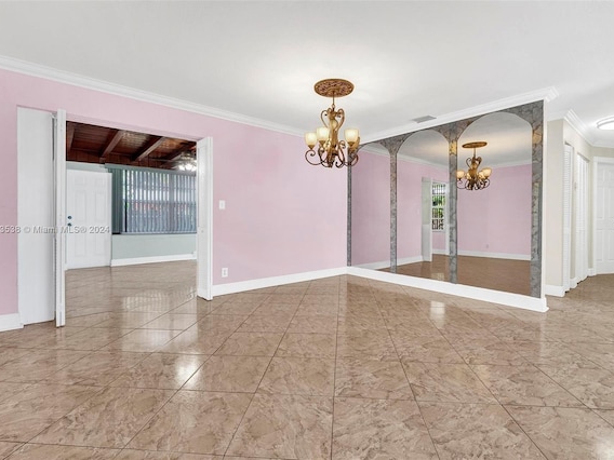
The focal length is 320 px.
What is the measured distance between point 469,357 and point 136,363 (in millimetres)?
2561

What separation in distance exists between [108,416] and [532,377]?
2.67 meters

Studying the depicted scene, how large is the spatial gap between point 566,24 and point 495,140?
3.60 meters

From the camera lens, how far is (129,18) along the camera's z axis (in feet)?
8.08

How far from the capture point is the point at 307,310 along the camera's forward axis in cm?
382

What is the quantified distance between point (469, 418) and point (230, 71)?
3.48m

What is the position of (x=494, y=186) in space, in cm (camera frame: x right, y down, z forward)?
(471, -110, 789)

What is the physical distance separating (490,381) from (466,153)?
5342 mm

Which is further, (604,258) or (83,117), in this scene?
(604,258)

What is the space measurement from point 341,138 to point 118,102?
350 centimetres

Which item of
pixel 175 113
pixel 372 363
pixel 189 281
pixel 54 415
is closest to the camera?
pixel 54 415

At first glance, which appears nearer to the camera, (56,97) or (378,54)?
(378,54)

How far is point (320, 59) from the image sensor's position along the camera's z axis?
9.79 feet

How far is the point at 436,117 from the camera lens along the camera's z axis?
4576 mm

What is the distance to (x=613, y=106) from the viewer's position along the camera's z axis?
4.12 m

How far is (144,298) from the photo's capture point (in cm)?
451

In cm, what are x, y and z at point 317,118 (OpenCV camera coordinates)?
(16, -164, 470)

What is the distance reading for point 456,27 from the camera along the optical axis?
2.45m

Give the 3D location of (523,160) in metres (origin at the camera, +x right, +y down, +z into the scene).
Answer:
(4.95, -1.59, 7.15)

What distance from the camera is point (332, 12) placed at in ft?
7.61

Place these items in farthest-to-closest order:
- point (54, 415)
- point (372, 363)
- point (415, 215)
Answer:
1. point (415, 215)
2. point (372, 363)
3. point (54, 415)

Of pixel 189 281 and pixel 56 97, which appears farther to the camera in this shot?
pixel 189 281

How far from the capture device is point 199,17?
7.96ft
